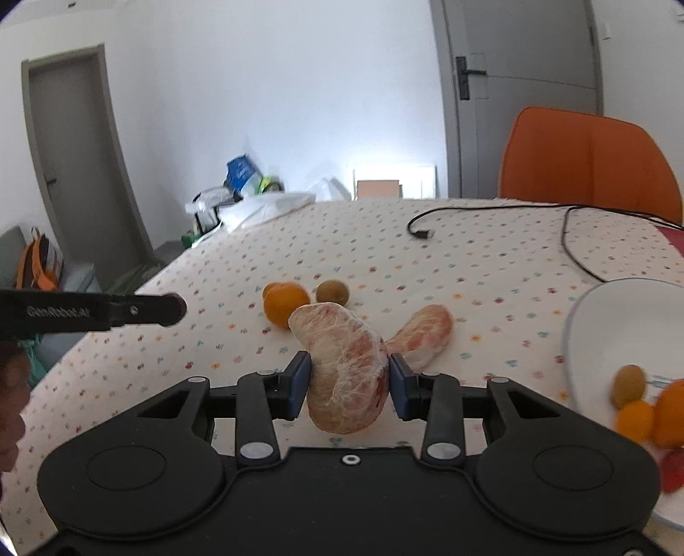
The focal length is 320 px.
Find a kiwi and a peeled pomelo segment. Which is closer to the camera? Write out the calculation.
Kiwi: at (332, 292), depth ≈ 26.7 cm
Peeled pomelo segment: at (346, 355), depth ≈ 12.7 cm
Depths: 12.7 < 26.7
Closer: peeled pomelo segment
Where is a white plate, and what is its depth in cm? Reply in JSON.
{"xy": [599, 325], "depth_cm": 16.8}
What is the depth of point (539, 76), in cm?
113.6
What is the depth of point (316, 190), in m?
1.66
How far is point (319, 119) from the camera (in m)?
1.65
